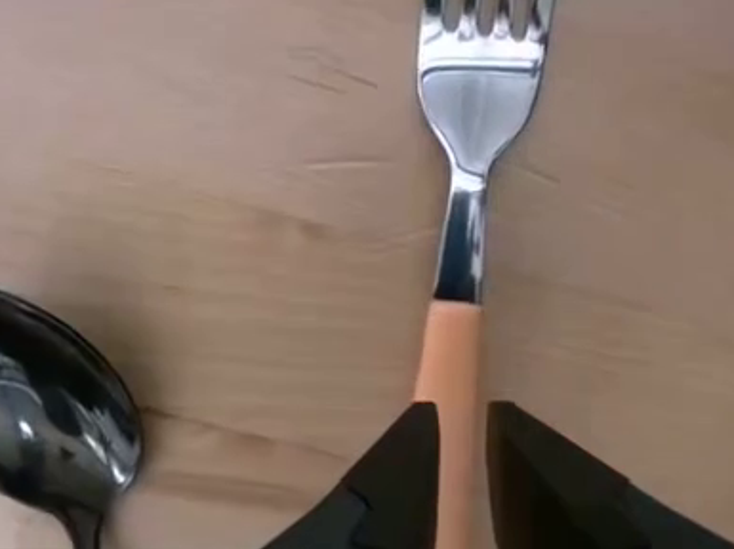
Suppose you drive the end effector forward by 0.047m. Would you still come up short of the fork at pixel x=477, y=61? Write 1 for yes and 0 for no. 0
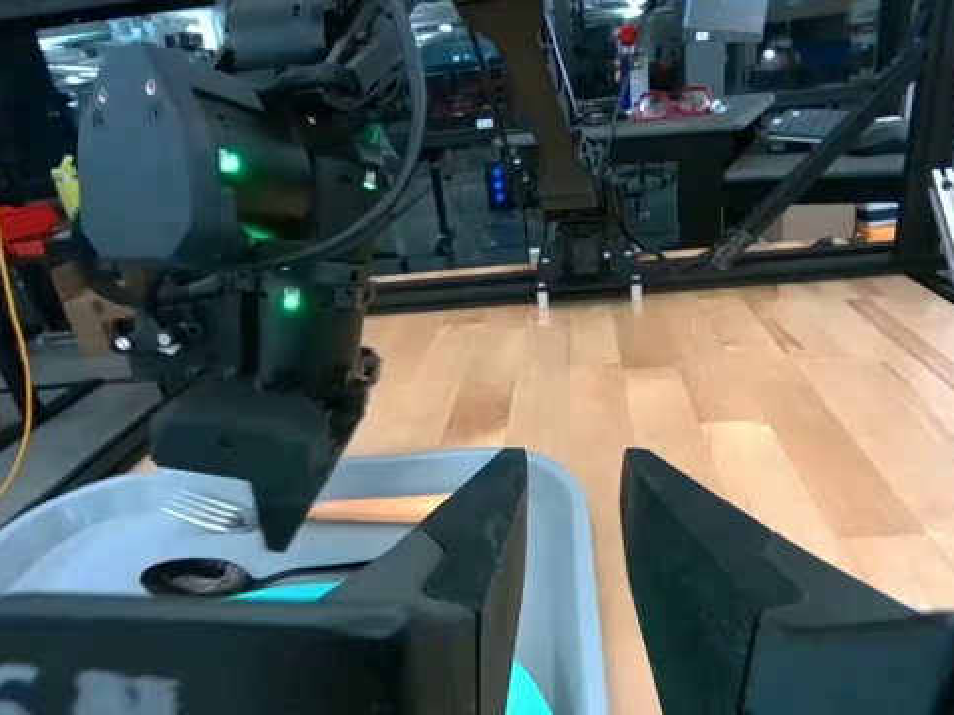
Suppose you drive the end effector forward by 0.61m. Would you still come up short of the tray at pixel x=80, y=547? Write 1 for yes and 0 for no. 0
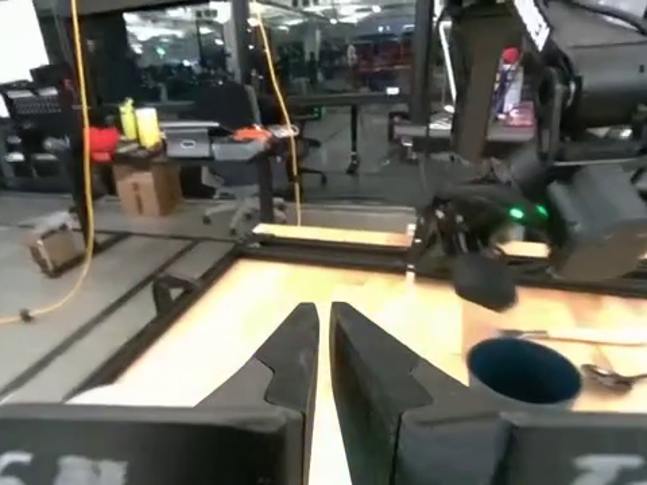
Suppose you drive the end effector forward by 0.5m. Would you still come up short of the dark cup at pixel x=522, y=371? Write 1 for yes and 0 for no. 0
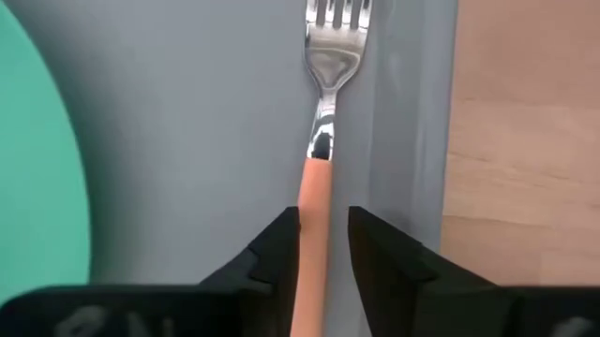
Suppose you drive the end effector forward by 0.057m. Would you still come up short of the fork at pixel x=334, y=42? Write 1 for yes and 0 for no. 0
